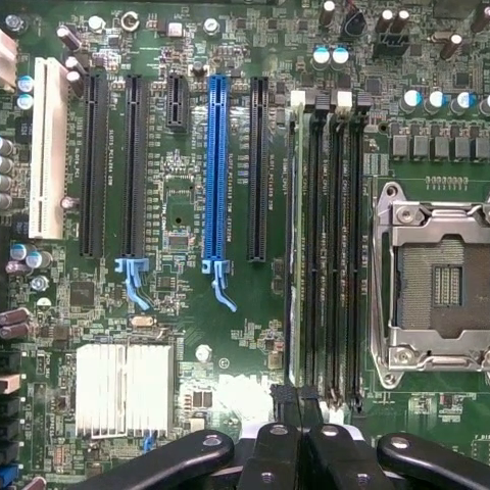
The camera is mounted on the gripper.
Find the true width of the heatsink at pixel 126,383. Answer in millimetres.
46 mm
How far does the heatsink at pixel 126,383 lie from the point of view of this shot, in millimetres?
191 mm
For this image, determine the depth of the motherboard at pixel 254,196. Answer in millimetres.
200 mm
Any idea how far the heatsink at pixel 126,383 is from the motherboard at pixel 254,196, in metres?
0.110 m
